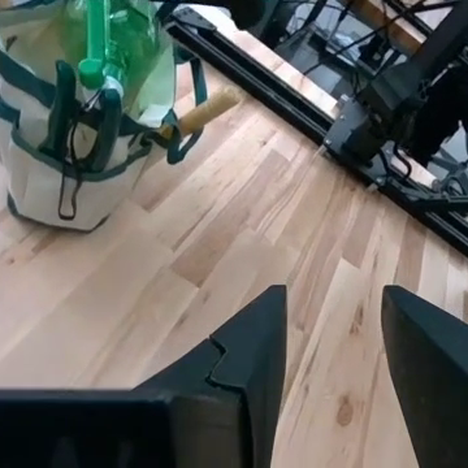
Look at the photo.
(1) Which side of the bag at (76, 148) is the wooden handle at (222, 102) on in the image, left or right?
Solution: right
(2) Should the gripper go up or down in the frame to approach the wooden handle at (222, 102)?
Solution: up
